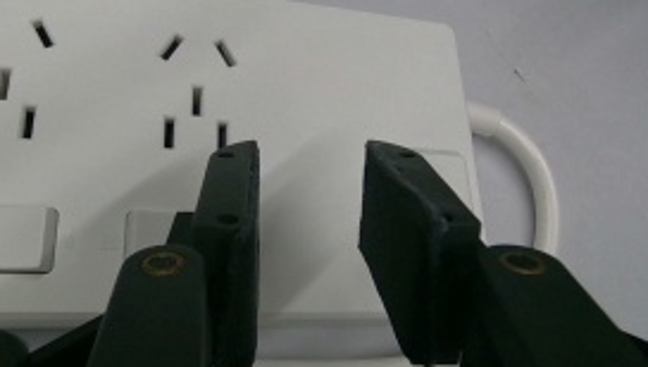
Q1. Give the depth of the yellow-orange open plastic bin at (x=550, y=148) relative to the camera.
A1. I can't spot any yellow-orange open plastic bin.

Q2. For this image, determine the depth of the surface at (x=470, y=187).
A2. 140 millimetres

Q3. How far is it from the surface at (x=353, y=170) over to the surface at (x=592, y=179)?
A3. 103 millimetres

